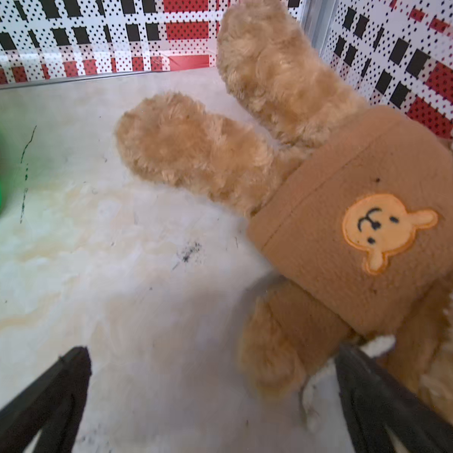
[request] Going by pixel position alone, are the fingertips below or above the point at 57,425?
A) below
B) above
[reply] B
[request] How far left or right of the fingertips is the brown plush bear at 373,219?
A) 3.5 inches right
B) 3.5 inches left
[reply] A
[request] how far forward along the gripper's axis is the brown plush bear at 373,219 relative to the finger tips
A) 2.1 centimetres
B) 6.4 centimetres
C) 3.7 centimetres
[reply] B
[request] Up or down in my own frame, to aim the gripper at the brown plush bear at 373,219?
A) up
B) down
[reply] A
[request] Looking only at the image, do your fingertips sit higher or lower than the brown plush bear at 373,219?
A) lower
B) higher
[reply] A
